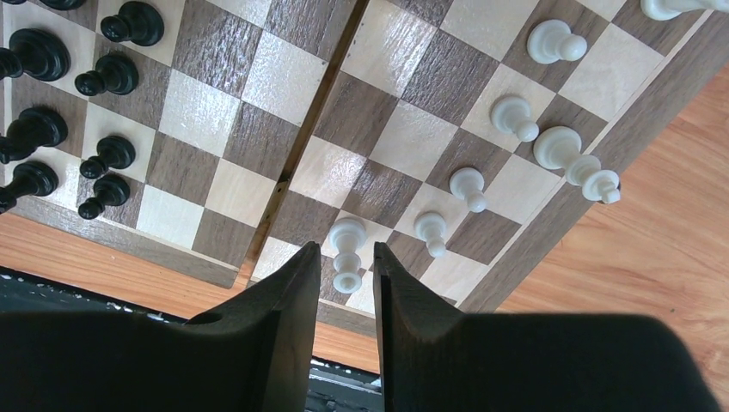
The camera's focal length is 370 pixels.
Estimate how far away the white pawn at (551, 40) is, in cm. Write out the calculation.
Actual size ≈ 2.1 cm
Edges: (527, 44), (583, 37)
Size in the image = √((583 - 527)² + (44 - 37)²) = 56 px
Depth = focal length · actual size / size in the image = 370 · 2.1 / 56 = 13.9 cm
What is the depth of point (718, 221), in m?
0.220
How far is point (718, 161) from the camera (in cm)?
20.0
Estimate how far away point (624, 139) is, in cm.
16.7
